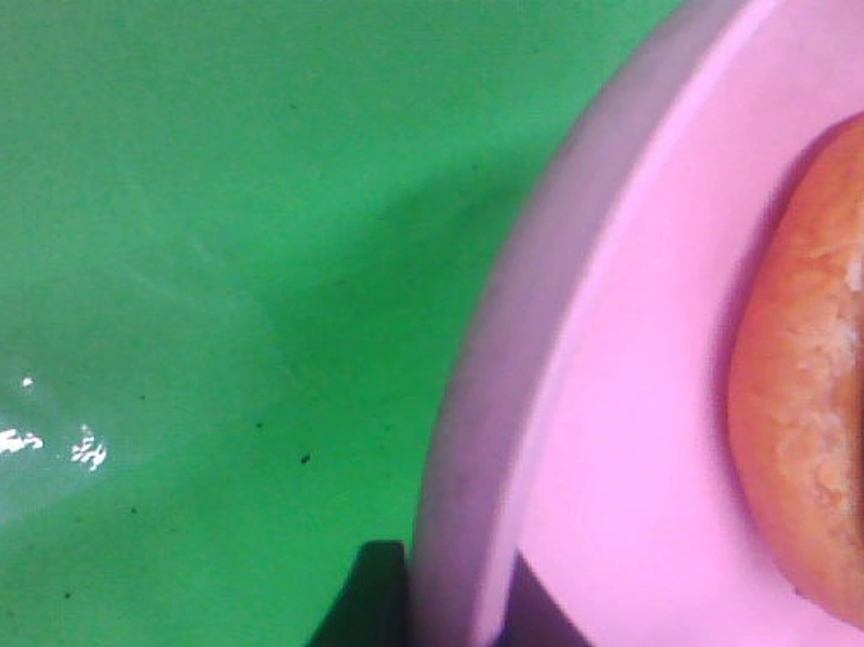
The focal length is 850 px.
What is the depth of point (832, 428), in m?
0.135
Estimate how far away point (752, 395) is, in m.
0.144
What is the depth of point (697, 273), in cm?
13.8
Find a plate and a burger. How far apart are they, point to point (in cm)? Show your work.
Plate: pixel (622, 513), depth ~ 13.9 cm
Burger: pixel (827, 443), depth ~ 13.6 cm
Offset in the image plane ~ 3.3 cm
Depth offset = 13.9 - 13.6 = 0.3 cm
Total distance = sqrt(offset in the image plane**2 + depth offset**2) = sqrt(3.3**2 + 0.3**2) = 3.3 cm
